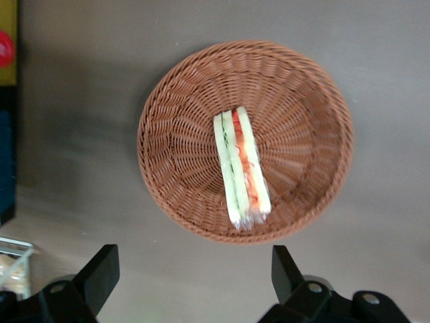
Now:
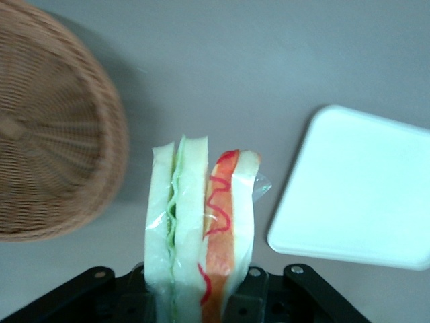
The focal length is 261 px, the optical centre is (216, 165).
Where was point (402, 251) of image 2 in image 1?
out of view
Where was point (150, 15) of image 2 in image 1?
[373, 52]
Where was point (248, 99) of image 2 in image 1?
out of view
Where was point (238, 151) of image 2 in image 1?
moved
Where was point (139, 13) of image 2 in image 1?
[363, 51]
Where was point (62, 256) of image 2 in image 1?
[244, 256]
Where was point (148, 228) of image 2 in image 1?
moved
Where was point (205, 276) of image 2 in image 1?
moved
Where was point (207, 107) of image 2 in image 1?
[406, 131]
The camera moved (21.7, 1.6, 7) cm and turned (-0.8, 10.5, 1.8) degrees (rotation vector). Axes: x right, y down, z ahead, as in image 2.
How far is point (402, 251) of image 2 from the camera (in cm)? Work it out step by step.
Same point in image 1: out of view, so can't triangulate
Depth by eye ≈ 51.2 cm
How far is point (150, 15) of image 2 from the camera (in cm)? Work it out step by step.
Same point in image 1: (373, 52)
Lens distortion: small
Without the rotation = (373, 52) rotated by (0.8, -10.5, -1.8) degrees = (311, 54)
Disparity in x = 311 - 150 = 161 px
Pixels from centre = 311 - 216 = 95 px
Depth = (focal length · move right - pixels from centre · move ahead) / disparity = (261 · 21.7 - 95 · 7) / 161 = (5663.7 - 665) / 161 = 4998.7 / 161 = 31.0 cm
